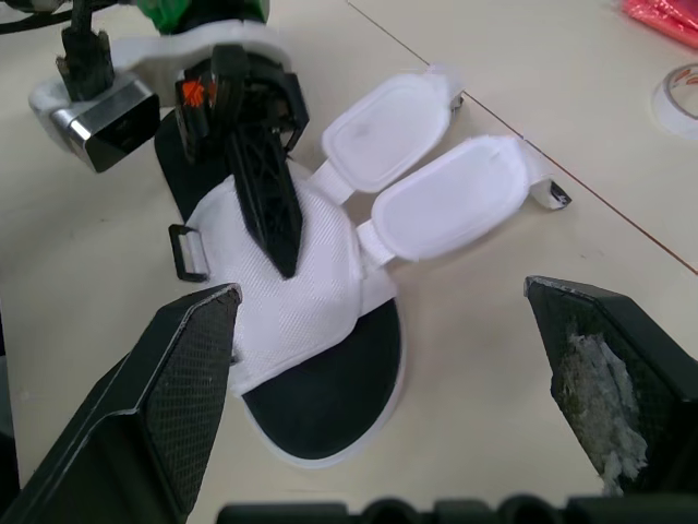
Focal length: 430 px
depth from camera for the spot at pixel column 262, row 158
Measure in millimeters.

about 200 millimeters

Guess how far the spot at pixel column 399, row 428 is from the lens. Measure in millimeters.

about 214 millimeters

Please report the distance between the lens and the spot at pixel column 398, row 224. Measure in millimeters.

about 214 millimeters

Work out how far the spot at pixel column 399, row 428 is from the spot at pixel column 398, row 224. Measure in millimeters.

about 103 millimeters

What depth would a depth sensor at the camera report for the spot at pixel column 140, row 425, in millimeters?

about 59 millimeters

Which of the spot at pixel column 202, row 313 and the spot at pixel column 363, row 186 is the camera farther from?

the spot at pixel column 363, row 186

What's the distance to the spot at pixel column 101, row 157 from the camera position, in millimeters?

about 190 millimeters

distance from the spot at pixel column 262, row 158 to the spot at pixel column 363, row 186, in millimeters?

about 57 millimeters

